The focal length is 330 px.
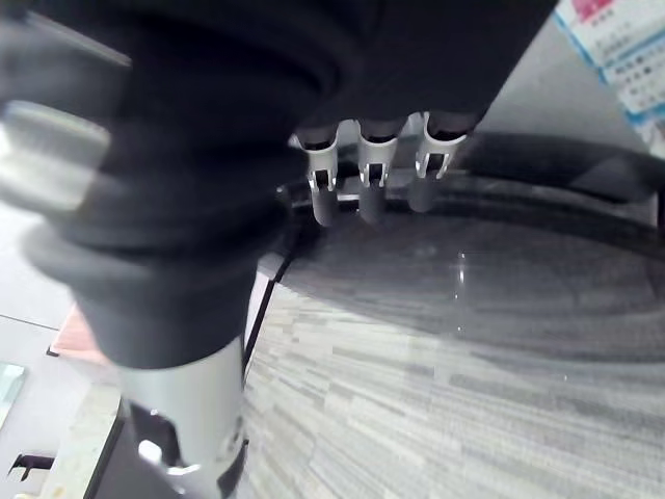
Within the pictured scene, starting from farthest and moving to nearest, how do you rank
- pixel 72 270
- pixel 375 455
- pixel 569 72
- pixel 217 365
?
pixel 375 455, pixel 569 72, pixel 217 365, pixel 72 270

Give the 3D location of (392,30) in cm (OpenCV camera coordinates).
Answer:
(1.4, -4.3, 6.1)

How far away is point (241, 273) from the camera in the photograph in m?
0.07

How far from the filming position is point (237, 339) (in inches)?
3.40

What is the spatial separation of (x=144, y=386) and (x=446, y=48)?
0.10 metres

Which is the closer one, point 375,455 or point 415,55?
point 415,55

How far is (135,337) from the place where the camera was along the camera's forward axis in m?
0.07

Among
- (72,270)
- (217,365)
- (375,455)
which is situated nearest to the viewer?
(72,270)

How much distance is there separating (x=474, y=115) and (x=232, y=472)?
0.439 feet

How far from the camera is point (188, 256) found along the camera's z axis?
6.4 cm

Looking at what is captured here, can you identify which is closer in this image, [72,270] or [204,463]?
[72,270]

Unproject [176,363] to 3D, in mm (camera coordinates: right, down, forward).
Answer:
(-33, 23, 77)

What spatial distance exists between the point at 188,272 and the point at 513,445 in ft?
2.04

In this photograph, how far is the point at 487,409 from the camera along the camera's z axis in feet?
1.75

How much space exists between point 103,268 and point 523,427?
2.020 feet

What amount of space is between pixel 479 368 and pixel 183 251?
574 mm

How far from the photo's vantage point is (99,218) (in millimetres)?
56

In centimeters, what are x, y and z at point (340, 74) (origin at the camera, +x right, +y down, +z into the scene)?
(0.5, -3.8, 6.6)

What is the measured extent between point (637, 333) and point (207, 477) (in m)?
0.38

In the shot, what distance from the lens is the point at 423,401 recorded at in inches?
24.76

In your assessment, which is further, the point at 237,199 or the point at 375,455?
the point at 375,455

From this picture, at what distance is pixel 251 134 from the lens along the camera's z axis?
0.06 metres

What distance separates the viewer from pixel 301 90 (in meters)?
0.06
